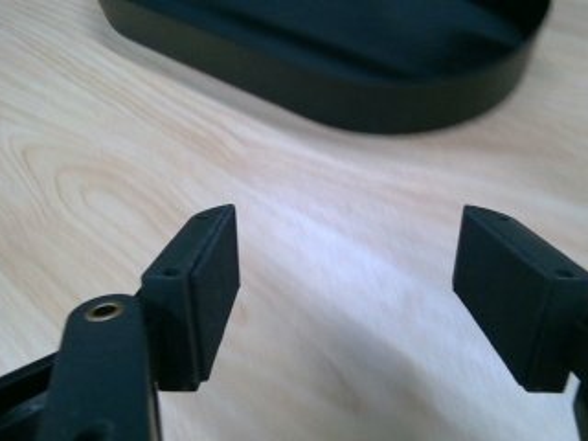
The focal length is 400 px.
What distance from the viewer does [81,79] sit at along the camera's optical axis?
240mm

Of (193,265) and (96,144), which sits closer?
(193,265)

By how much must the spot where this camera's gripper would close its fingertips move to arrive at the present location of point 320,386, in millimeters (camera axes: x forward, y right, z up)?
(15, -6, -46)

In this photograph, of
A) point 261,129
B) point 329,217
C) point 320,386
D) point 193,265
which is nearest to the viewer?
point 193,265

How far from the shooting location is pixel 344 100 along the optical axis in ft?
0.576

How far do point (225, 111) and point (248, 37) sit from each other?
65mm

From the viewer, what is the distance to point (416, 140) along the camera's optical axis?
0.182 metres

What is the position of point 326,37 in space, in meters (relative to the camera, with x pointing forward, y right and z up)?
(0.234, 0.019, 0.108)

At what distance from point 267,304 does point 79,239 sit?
0.285ft

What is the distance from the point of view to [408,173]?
0.565ft

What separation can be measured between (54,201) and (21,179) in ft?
0.088

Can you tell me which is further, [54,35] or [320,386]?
[54,35]

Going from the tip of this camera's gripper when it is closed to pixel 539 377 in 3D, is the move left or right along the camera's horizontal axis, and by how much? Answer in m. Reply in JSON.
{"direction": "right", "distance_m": 0.031}

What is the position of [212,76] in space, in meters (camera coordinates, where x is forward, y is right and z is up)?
(0.226, -0.045, 0.081)

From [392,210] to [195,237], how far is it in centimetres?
9.8

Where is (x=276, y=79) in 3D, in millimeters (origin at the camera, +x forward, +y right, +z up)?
(192, -8, 67)

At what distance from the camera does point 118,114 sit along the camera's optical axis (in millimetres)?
217

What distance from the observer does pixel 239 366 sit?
133mm

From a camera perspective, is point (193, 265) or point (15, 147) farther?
point (15, 147)

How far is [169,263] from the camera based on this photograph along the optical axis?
7.5 cm

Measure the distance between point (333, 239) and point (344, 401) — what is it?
0.060 m

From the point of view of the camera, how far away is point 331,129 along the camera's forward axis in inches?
7.56

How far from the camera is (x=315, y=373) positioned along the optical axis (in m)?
0.129

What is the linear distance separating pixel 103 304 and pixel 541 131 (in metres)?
0.190

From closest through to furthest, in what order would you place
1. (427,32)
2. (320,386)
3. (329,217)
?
(320,386) < (329,217) < (427,32)

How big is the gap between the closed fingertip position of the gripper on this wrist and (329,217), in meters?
0.052

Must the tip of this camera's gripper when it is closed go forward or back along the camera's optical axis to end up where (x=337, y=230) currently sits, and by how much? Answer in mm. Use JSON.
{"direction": "forward", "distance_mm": 48}
